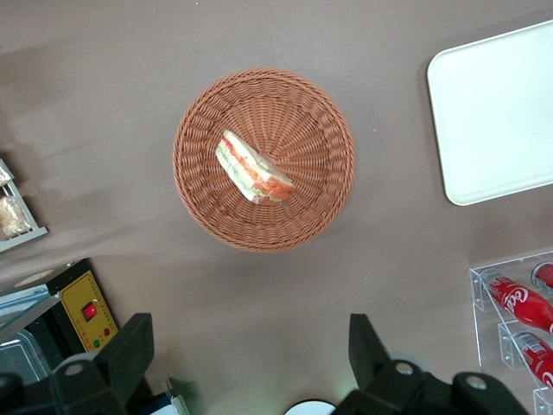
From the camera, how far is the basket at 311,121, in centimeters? Around 56.0cm
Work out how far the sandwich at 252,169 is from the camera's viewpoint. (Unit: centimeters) Around 48.5cm
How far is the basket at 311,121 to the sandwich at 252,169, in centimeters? Around 14.9cm
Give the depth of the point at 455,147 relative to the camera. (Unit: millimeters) Around 581mm
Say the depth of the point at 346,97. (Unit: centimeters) Around 56.7cm
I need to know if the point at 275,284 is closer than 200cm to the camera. Yes
